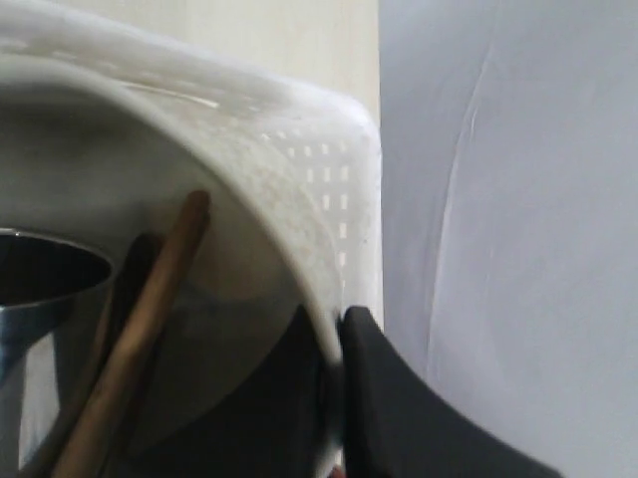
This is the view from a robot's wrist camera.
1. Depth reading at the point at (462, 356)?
61.2 cm
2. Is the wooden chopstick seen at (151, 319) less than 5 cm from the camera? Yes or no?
no
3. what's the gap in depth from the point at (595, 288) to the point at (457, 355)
10.4 cm
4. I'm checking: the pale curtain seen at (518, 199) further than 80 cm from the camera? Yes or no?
no
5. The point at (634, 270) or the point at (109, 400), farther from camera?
the point at (634, 270)
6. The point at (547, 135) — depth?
53.6 cm
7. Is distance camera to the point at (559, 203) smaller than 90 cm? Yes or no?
yes
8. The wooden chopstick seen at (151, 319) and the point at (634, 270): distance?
50.6 cm
